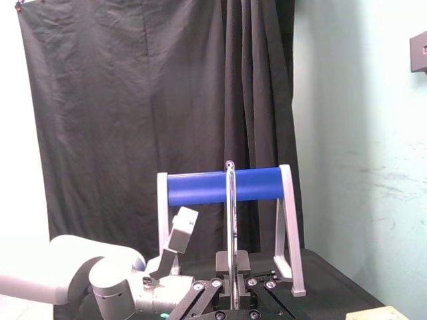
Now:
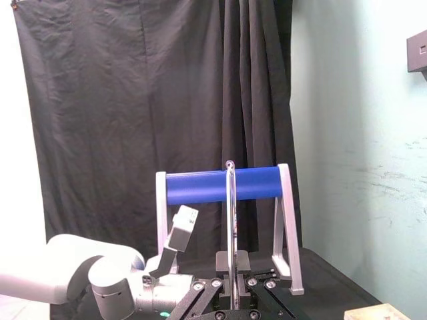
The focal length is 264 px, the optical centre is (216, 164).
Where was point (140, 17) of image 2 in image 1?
[142, 18]
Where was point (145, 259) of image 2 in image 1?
[146, 260]
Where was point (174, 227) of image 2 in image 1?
[174, 228]
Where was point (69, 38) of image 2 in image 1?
[72, 39]
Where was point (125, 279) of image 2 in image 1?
[126, 280]
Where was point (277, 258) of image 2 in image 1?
[278, 259]
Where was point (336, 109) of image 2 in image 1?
[339, 110]
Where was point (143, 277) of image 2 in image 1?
[144, 278]
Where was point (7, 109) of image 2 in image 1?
[11, 110]
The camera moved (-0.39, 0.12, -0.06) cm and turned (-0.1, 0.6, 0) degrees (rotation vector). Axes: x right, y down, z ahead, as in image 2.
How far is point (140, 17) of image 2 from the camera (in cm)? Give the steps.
Match in image 1: (142, 18)
Lens distortion: small
With the camera's turn undone = (142, 18) rotated by (0.1, -0.6, 0) degrees = (139, 17)
Disparity in x = 139 - 140 = -1 px, too small to triangulate
Depth ≈ 126.5 cm
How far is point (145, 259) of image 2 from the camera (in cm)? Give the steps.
Match in image 1: (146, 260)
Lens distortion: small
With the camera's turn undone = (146, 260) rotated by (0.1, -0.6, 0) degrees = (143, 260)
Disparity in x = 143 - 145 = -2 px, too small to triangulate
Depth ≈ 136.5 cm
